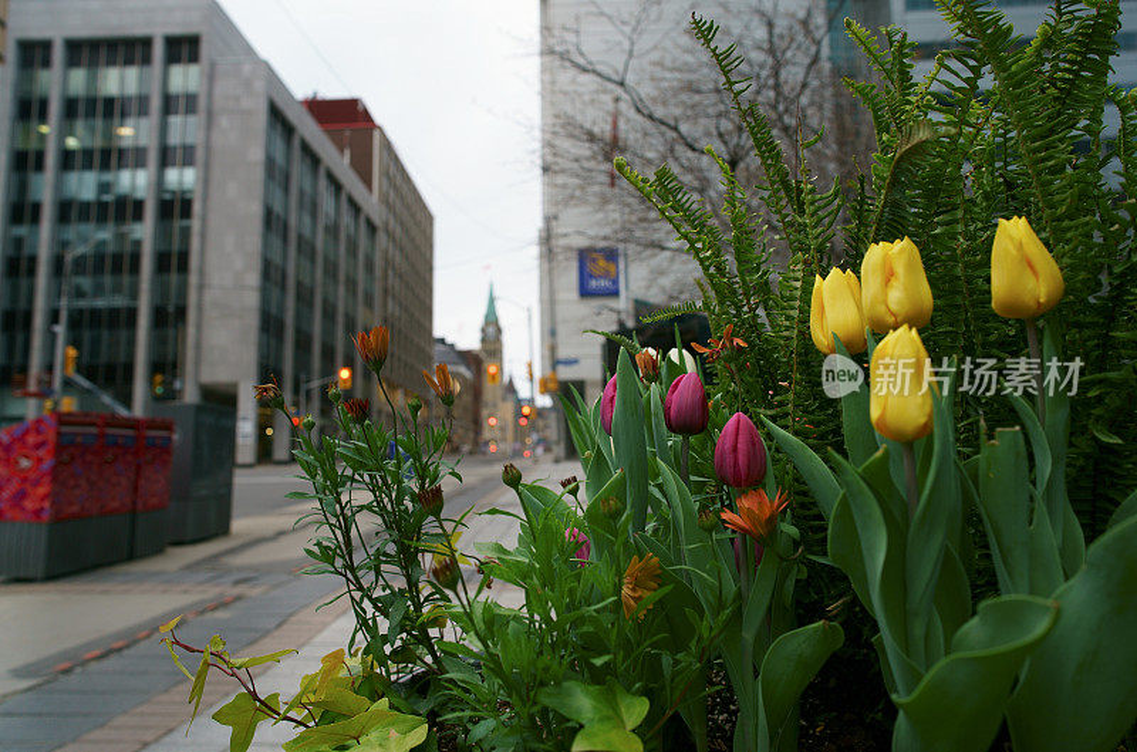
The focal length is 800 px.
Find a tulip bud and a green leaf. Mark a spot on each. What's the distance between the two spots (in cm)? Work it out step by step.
Tulip bud: pixel (900, 387), depth ≈ 44.4 cm
Green leaf: pixel (631, 439), depth ≈ 61.9 cm
Offset across the image ≈ 14.2 cm
Depth offset = 61.9 - 44.4 = 17.5 cm
Total distance = √(offset across the image² + depth offset²) = √(14.2² + 17.5²) = 22.5 cm
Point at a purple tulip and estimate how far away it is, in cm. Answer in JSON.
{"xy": [739, 454], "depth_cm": 54.8}
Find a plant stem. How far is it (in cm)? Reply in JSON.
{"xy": [1036, 358], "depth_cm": 50.1}
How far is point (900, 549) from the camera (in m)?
0.48
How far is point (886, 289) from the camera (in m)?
0.51
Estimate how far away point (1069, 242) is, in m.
0.54
